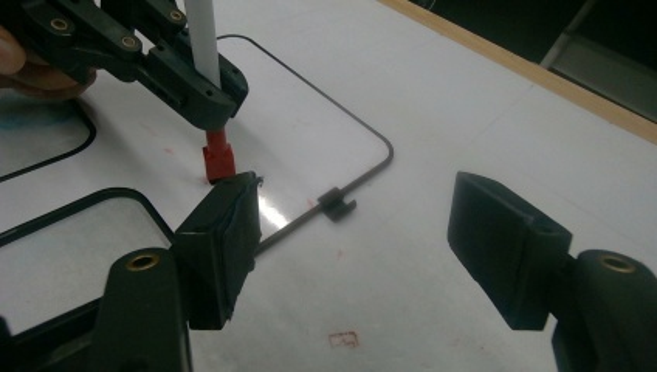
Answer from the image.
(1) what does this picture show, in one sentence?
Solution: a close-up view past a pair of dark gripper jaws, with another gripper holding a white and red pen-like object against a white surface.
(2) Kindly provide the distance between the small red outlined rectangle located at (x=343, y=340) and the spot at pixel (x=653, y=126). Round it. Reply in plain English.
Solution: They're about 40 cm apart.
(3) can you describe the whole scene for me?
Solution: two dark grippers are over a white surface with a few faint red marks on it. the one at the top left is holding a white stick-like object with a red tip, and part of a hand shows beside it. thin dark wire frames lie on the surface, and a light brown edge runs across the top right.
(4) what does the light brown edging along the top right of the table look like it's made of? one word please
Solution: wood
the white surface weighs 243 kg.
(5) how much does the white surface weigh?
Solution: 243 kg
